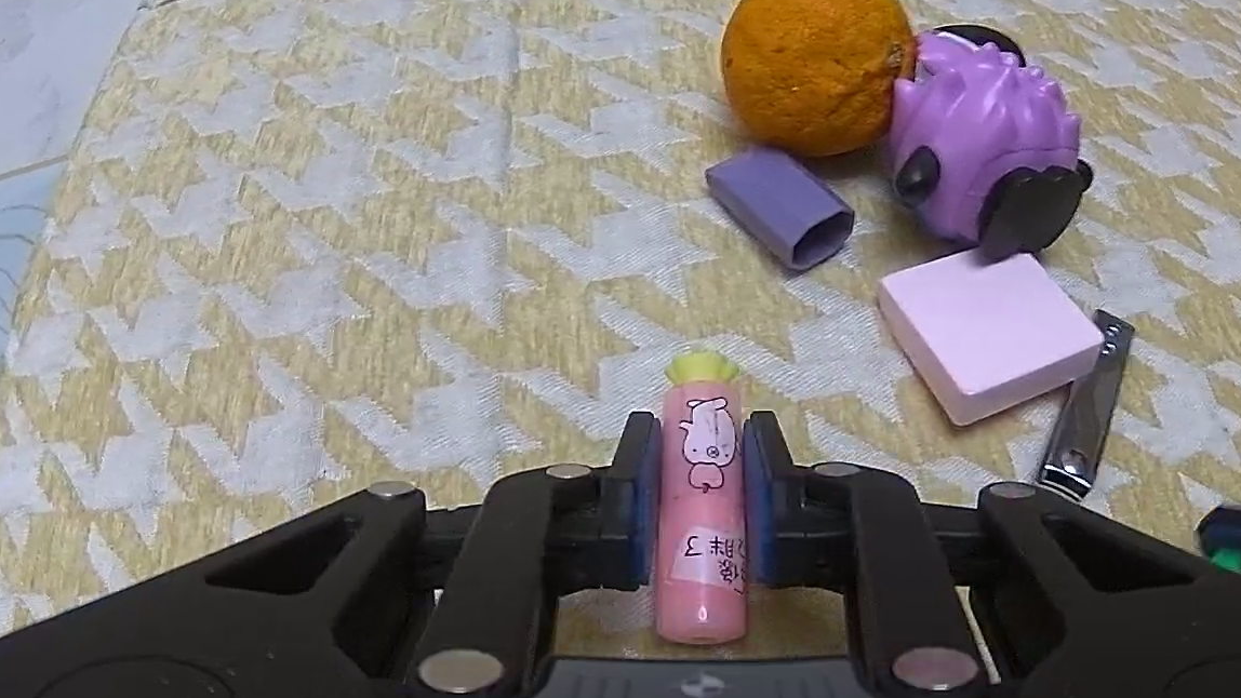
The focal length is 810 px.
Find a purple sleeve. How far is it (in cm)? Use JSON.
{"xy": [779, 207], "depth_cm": 20.0}
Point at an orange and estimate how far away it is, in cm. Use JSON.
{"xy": [815, 58], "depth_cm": 19.6}
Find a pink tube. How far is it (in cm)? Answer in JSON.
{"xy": [701, 524], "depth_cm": 12.5}
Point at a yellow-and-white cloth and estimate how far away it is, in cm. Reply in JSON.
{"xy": [329, 190], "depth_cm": 22.0}
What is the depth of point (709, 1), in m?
0.279
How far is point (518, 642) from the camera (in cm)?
6.5
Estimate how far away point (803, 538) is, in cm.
9.7
